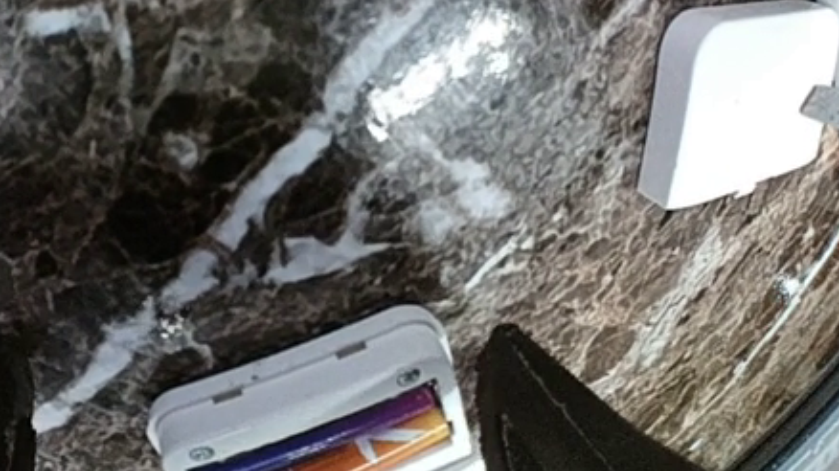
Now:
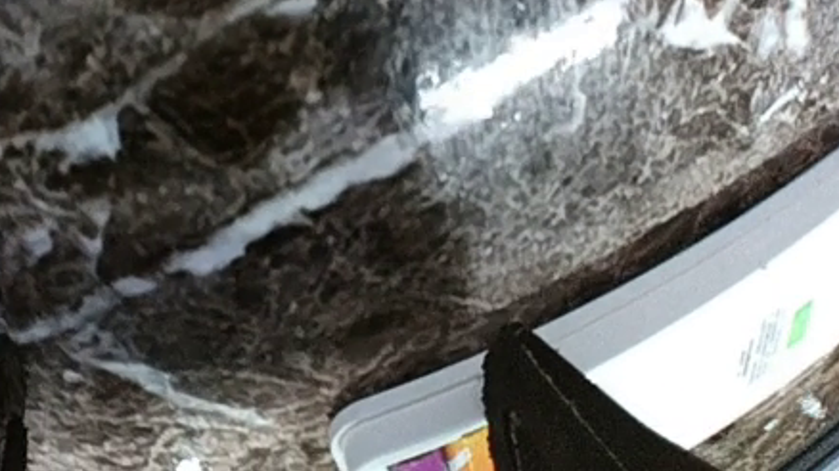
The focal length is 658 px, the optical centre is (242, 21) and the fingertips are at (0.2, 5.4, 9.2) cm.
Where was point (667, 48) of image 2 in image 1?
[284, 286]
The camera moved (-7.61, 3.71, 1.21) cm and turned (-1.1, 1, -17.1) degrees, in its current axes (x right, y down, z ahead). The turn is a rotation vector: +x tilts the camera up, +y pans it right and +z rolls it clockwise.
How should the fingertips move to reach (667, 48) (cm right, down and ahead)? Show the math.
In image 1: (284, 286)
Lens distortion: too large to triangulate
Depth ≈ 9.1 cm
Right of the camera ≈ 6.8 cm
Down from the camera ≈ 0.4 cm
Offset = (right, down, depth) - fingertips = (6.8, 0.4, 9.1) - (0.2, 5.4, 9.2) = (6.6, -5.0, -0.1) cm
Between the fingers? no
